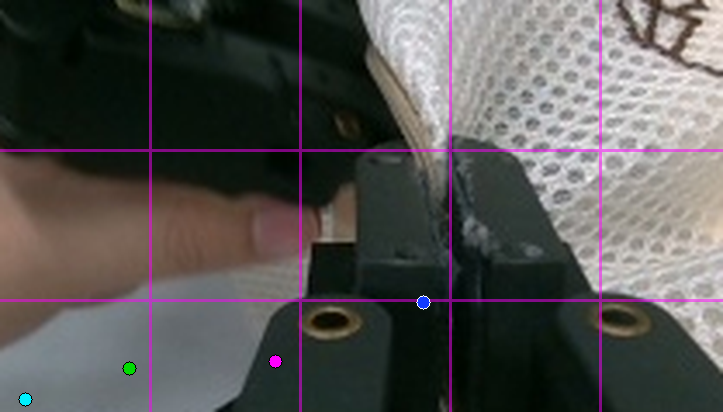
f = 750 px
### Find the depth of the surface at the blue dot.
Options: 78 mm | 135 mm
78 mm

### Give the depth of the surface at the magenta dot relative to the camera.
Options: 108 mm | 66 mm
66 mm

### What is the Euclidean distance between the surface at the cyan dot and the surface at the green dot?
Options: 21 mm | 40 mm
40 mm

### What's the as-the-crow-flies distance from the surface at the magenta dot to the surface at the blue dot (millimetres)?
18 mm

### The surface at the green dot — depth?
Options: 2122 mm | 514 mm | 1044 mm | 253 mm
253 mm

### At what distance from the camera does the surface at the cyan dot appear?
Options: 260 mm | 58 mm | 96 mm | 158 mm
260 mm

